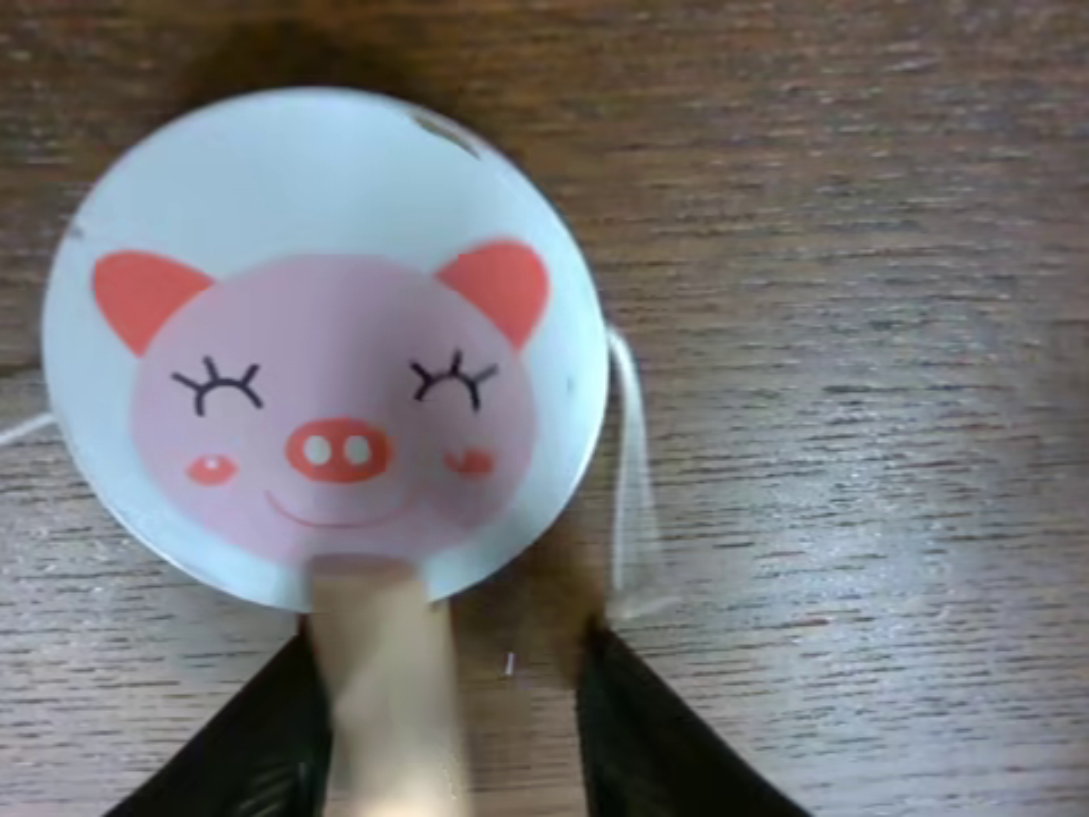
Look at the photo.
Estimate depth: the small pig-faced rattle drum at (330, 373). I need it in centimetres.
7.1 cm
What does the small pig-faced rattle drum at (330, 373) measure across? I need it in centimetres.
5.4 cm
